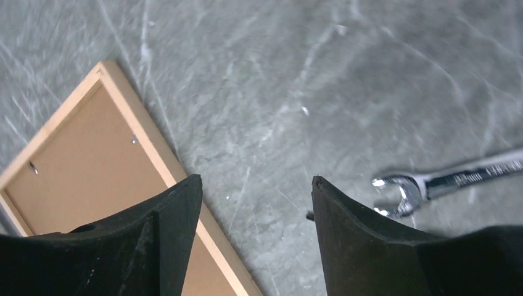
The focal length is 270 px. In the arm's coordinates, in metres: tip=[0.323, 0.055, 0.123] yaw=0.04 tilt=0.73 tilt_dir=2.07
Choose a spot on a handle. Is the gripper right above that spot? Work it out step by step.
Handle: pixel (504, 164)
Going straight down, the gripper lands at: (305, 140)
Gap right in the image ≈ 0.153 m
Gap up in the image ≈ -0.008 m
Image right, in the arm's axes = (cos(yaw), sin(yaw)) = (cos(0.04), sin(0.04)) = (0.999, 0.040)
Image up, in the arm's axes = (-sin(yaw), cos(yaw)) = (-0.040, 0.999)
Move = gap right × image right + gap up × image up = 0.153 × (0.999, 0.040) + (-0.008) × (-0.040, 0.999) = (0.153, -0.002) m
New position = tip + move = (0.323, 0.055) + (0.153, -0.002) = (0.476, 0.053) m
Length of the move = √(0.153² + (-0.002)²) = 0.153 m
Lined up (within 0.02 m)? 0.153 ≥ 0.02, so no
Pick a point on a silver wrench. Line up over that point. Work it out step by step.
Silver wrench: pixel (422, 186)
Going straight down, the gripper lands at: (305, 140)
Gap right in the image ≈ 0.101 m
Gap up in the image ≈ -0.032 m
Image right, in the arm's axes = (cos(yaw), sin(yaw)) = (cos(0.04), sin(0.04)) = (0.999, 0.040)
Image up, in the arm's axes = (-sin(yaw), cos(yaw)) = (-0.040, 0.999)
Move = gap right × image right + gap up × image up = 0.101 × (0.999, 0.040) + (-0.032) × (-0.040, 0.999) = (0.102, -0.028) m
New position = tip + move = (0.323, 0.055) + (0.102, -0.028) = (0.425, 0.027) m
Length of the move = √(0.102² + (-0.028)²) = 0.106 m
Lined up already (within 0.02 m)? 0.106 ≥ 0.02, so no
